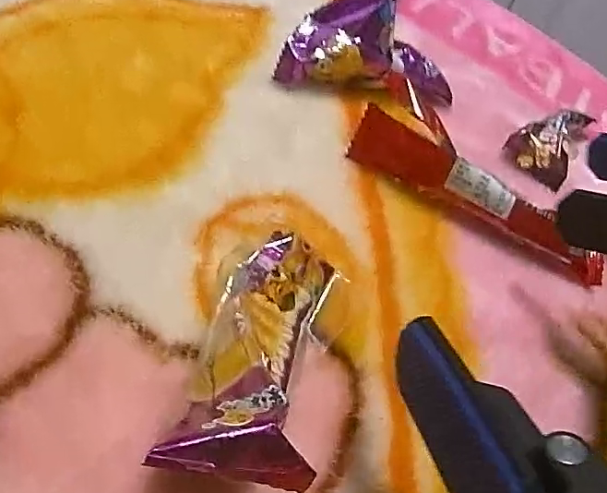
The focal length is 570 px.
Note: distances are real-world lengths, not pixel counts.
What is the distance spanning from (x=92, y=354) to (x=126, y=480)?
1.33 inches

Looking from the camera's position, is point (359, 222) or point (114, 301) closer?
point (114, 301)

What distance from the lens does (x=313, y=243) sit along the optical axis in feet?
0.58

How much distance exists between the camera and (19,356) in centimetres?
12.5

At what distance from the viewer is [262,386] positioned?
117mm

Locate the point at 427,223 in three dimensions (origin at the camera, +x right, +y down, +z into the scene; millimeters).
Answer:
(45, -7, 200)

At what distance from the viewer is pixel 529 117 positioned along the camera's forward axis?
0.27 meters

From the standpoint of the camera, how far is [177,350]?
5.58 inches

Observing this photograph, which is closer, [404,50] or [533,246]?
[533,246]

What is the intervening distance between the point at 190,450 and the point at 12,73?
0.16 m

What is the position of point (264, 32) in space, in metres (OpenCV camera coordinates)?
(-0.016, -0.099, 0.250)

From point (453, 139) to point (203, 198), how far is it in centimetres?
11.9

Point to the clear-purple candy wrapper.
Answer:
(264,338)

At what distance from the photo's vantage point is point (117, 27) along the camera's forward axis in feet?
0.73

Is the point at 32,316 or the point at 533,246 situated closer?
the point at 32,316

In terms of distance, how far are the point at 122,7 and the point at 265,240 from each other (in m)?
0.14

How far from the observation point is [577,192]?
0.16 m

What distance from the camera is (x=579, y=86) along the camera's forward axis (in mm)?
327
